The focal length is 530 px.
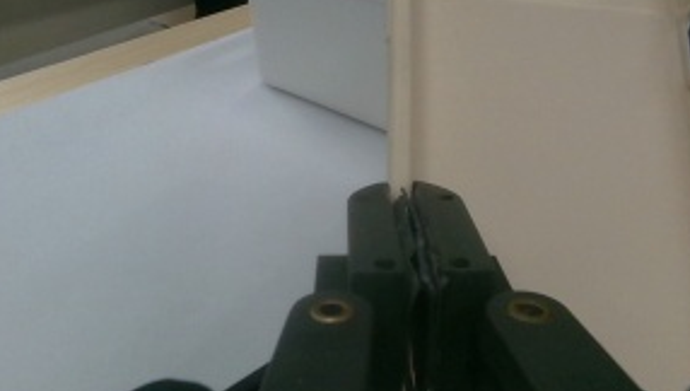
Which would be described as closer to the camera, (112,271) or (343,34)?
(112,271)

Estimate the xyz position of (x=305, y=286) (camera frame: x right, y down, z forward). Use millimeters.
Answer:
(-19, 43, 250)

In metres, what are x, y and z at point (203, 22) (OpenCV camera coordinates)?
(-0.152, -0.185, 0.563)

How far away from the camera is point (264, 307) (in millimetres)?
241

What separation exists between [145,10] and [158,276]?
1.632 meters

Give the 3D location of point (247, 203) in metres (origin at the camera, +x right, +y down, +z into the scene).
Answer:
(-0.055, 0.005, 0.298)

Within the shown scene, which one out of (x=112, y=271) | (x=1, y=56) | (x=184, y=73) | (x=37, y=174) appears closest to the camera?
(x=112, y=271)

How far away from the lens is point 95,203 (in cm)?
29.4

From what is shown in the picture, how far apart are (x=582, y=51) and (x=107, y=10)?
1.704 metres

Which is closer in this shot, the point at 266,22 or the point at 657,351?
the point at 657,351

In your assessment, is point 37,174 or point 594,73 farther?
point 37,174

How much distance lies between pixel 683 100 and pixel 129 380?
0.211 m

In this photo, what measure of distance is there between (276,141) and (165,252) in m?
0.115

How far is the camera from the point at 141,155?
0.333 meters

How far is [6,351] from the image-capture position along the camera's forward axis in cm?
21.8

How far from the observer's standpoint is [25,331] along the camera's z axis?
226mm

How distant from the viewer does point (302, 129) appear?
36.3 centimetres

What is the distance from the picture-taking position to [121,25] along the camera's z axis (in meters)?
1.613

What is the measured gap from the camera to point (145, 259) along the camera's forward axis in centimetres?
26.2

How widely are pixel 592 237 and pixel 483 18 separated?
56mm

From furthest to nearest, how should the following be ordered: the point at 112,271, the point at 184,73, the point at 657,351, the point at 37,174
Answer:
the point at 184,73 → the point at 37,174 → the point at 112,271 → the point at 657,351

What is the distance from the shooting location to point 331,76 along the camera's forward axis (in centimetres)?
35.8

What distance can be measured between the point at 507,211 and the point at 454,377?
1.99 inches
